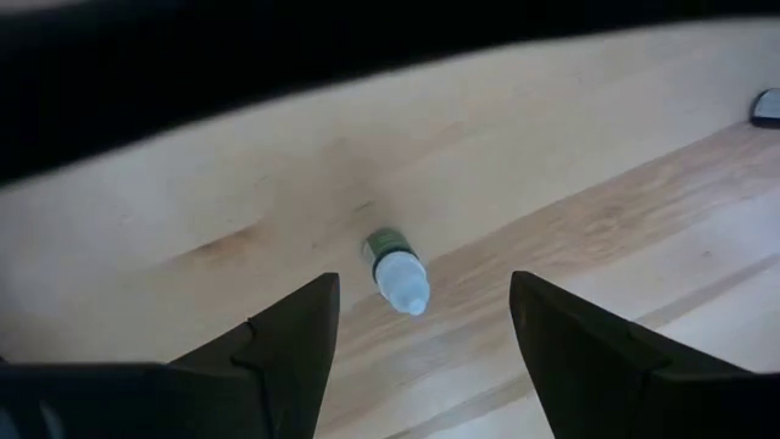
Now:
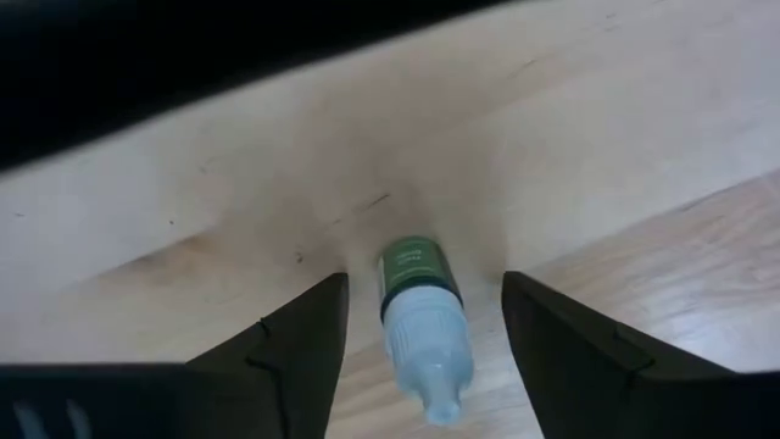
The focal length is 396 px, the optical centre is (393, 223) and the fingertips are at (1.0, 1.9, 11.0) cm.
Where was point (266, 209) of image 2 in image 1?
[294, 211]
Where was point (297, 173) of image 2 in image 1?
[316, 188]
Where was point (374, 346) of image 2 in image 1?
[368, 298]
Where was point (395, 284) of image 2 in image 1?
[381, 252]
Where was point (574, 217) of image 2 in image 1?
[490, 211]
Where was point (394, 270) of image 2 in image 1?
[378, 245]
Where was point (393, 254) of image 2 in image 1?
[375, 237]
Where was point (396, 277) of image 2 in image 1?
[381, 248]
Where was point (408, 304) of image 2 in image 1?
[389, 263]
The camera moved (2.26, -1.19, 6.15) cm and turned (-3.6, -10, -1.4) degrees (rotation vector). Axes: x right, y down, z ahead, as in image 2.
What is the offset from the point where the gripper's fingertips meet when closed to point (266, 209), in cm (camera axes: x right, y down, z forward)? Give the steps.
In image 1: (294, 211)
Lens distortion: small
With the camera's turn undone = (294, 211) rotated by (3.6, 10, 1.4) degrees = (365, 185)
Parallax in x = 365 - 266 = 99 px
Pixels from centre = 365 - 393 = -28 px
Depth = (focal length · move right - pixels from centre · move ahead) / parallax = (396 · 2.26 - (-28) · 6.15) / 99 = (894.96 - (-172.2)) / 99 = 1067.16 / 99 = 10.8 cm
Right of the camera = (x - centre x) · depth / focal length = (266 - 393) · 10.8 / 396 = -3.5 cm
Down from the camera = (y - centre y) · depth / focal length = (209 - 223) · 10.8 / 396 = -0.4 cm
Offset = (right, down, depth) - fingertips = (-3.5, -0.4, 10.8) - (1.0, 1.9, 11.0) = (-4.5, -2.3, -0.2) cm
If I closed now, would that point be between the fingertips? no
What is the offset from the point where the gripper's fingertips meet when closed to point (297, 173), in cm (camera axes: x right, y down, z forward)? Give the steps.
In image 1: (316, 188)
Lens distortion: small
With the camera's turn undone = (316, 188) rotated by (3.6, 10, 1.4) degrees = (387, 163)
Parallax in x = 387 - 297 = 90 px
Pixels from centre = 387 - 393 = -6 px
Depth = (focal length · move right - pixels from centre · move ahead) / parallax = (396 · 2.26 - (-6) · 6.15) / 90 = (894.96 - (-36.9)) / 90 = 931.86 / 90 = 10.4 cm
Right of the camera = (x - centre x) · depth / focal length = (297 - 393) · 10.4 / 396 = -2.5 cm
Down from the camera = (y - centre y) · depth / focal length = (173 - 223) · 10.4 / 396 = -1.3 cm
Offset = (right, down, depth) - fingertips = (-2.5, -1.3, 10.4) - (1.0, 1.9, 11.0) = (-3.5, -3.2, -0.6) cm
If I closed now, would that point be between the fingertips? no
